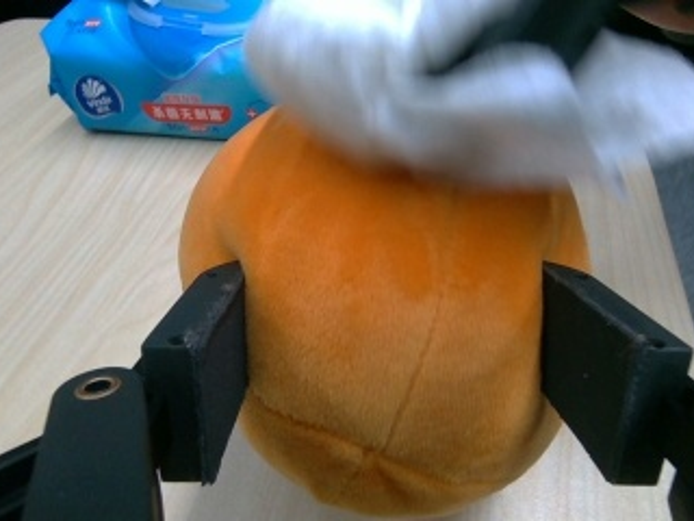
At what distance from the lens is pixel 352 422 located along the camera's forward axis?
0.08m

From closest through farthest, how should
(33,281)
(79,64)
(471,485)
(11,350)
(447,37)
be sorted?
1. (447,37)
2. (471,485)
3. (11,350)
4. (33,281)
5. (79,64)

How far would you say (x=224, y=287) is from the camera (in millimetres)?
82

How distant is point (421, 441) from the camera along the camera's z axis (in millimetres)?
82

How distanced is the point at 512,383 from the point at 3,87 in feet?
1.56

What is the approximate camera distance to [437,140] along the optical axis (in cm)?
6.9

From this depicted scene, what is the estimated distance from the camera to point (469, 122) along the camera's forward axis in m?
0.07

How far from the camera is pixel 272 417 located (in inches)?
3.51

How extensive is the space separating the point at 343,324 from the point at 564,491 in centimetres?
13.2

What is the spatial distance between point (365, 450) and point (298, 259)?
3.6 centimetres

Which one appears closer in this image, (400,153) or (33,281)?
(400,153)

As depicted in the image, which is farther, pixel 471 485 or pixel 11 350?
pixel 11 350

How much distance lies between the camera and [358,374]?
81 mm

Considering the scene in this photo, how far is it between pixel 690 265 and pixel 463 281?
1.18 metres

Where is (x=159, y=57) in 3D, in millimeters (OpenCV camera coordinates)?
(-112, -121, 279)

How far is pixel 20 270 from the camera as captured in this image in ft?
0.83

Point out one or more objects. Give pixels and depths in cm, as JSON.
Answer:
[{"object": "bunched white wipe", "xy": [465, 98], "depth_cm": 6.3}, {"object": "orange plush ball", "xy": [389, 335], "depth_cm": 7.9}]

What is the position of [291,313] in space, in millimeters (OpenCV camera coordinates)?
(-10, 9, 83)
